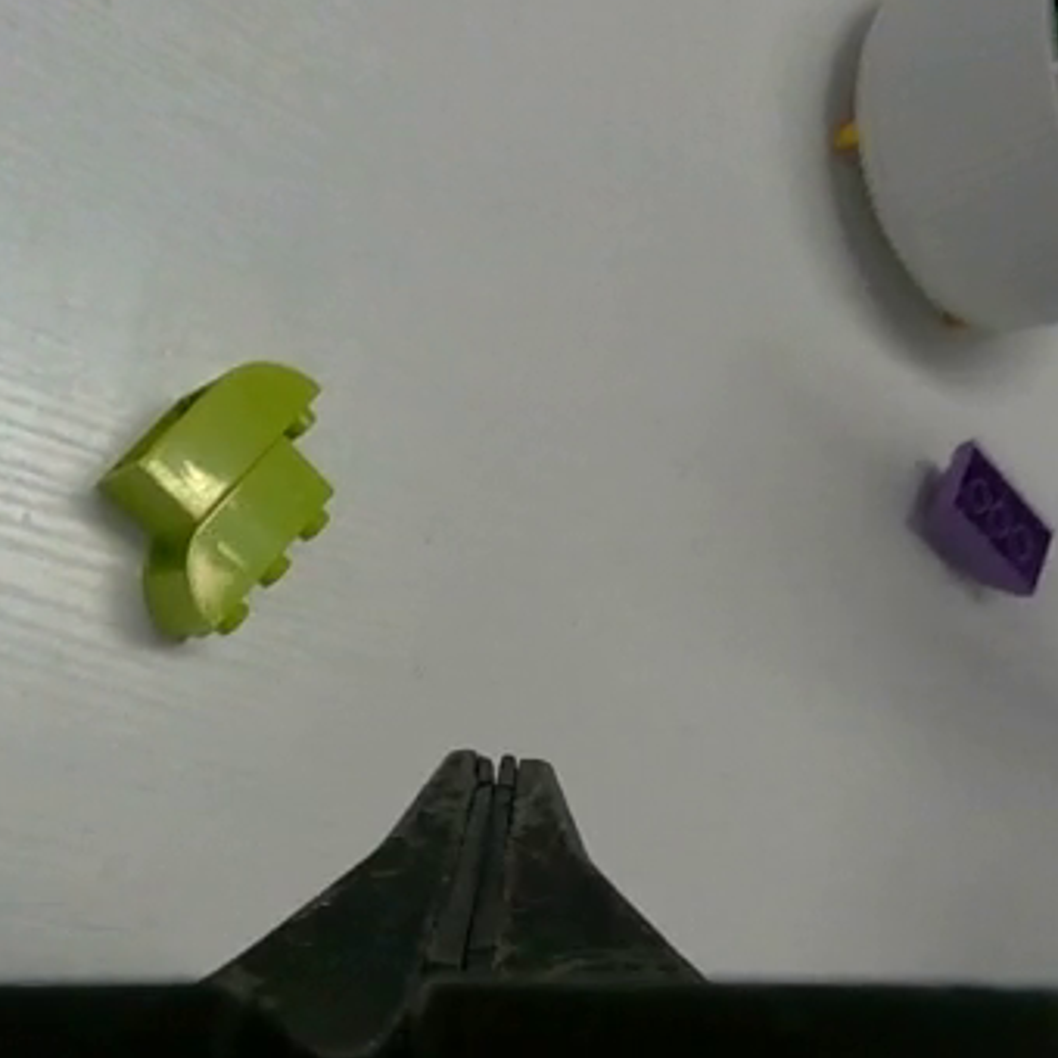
**Question:** If x were measured rightward from the left edge, which of the purple brick @ 978,524 and the image centre would have the higher x, the object or the centre?
**Answer:** the object

**Question:** So that the arms' paths don't cross, which object should the right-hand arm in the image handle, the green lego @ 216,480 or the purple brick @ 978,524?
**Answer:** the purple brick

